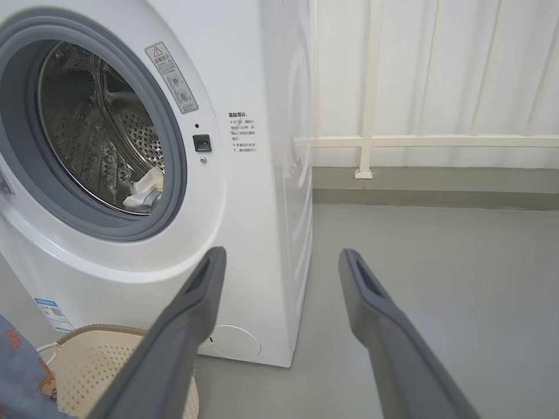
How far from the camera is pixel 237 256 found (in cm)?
41.6

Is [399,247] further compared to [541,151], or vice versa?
[541,151]

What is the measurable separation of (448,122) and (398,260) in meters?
0.605

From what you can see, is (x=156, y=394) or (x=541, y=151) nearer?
(x=156, y=394)

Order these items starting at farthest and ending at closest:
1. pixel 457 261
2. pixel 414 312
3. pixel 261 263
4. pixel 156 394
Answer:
1. pixel 457 261
2. pixel 414 312
3. pixel 261 263
4. pixel 156 394

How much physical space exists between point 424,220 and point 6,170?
1.080m

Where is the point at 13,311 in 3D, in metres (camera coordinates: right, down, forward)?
(-0.721, 0.276, 0.725)

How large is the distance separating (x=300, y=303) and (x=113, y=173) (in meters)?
0.495

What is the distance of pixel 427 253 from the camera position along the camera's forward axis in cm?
82.3

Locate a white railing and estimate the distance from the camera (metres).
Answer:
(367,87), 0.974 metres

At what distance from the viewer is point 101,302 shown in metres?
0.540

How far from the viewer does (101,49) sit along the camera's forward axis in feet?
1.044

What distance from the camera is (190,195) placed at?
403 millimetres

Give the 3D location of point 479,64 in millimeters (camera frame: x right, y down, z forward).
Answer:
(678, -493, 952)

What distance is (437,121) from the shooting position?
106.2cm

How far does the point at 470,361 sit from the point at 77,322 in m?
0.810

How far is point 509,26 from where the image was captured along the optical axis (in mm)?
892

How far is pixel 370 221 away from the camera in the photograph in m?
0.981
